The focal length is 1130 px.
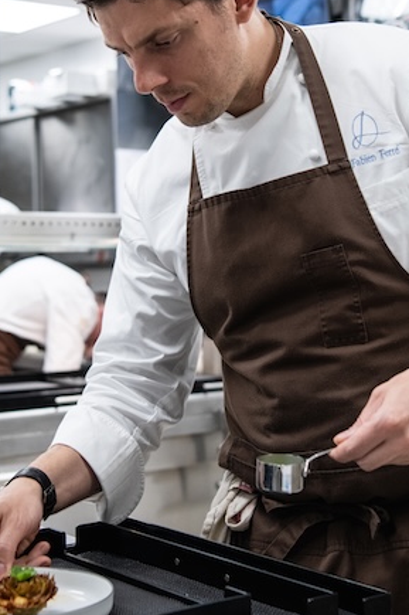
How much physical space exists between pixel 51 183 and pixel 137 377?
536 centimetres

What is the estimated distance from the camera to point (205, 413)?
345 cm

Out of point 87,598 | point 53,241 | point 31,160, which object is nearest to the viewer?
point 87,598

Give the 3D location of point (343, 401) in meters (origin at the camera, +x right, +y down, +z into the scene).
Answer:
(0.19, 0.13, 1.56)

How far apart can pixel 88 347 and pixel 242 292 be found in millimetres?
3607

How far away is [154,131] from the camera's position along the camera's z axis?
646cm

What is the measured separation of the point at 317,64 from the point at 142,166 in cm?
34

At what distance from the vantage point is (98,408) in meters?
1.68

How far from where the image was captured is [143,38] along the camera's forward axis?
1.50 metres

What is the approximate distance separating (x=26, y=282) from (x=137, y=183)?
8.30ft

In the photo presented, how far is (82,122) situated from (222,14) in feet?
17.0

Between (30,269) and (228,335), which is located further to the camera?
(30,269)

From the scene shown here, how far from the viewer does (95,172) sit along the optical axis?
21.6 feet

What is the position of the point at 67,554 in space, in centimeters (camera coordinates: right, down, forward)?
(-17, 31, 145)

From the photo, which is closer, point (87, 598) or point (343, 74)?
point (87, 598)

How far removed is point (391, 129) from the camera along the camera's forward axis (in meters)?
1.57

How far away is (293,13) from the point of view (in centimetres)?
565

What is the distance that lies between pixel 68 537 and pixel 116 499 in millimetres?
108

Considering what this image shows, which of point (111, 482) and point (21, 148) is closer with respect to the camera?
point (111, 482)

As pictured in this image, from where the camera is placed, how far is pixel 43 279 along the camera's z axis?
4221 millimetres

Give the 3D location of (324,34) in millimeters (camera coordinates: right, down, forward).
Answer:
(181, -409, 1677)

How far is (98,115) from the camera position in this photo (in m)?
6.50

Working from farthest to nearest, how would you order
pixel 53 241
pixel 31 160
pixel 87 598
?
pixel 31 160, pixel 53 241, pixel 87 598
